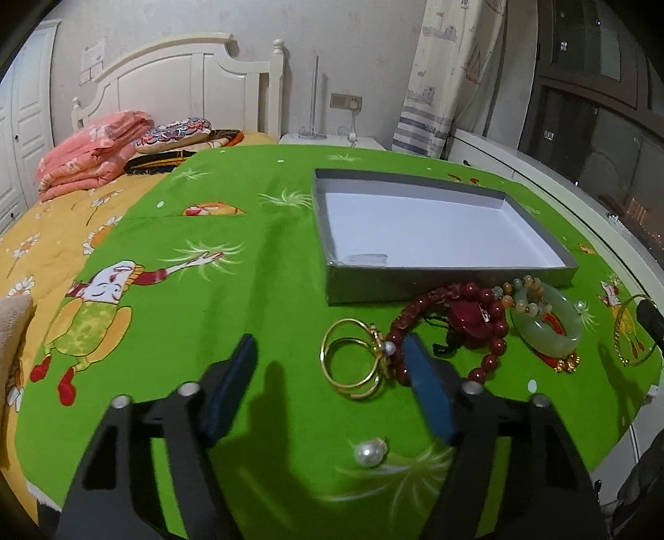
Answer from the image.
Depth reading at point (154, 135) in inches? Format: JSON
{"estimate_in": 30.4}
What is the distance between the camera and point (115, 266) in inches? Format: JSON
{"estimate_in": 6.9}
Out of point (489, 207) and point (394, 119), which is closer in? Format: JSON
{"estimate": "point (489, 207)"}
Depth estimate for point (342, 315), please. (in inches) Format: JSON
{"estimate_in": 6.4}
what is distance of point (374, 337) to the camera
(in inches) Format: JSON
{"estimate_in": 5.9}
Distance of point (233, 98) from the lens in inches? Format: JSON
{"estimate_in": 42.0}
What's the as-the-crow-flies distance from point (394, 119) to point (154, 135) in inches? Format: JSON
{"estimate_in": 49.0}
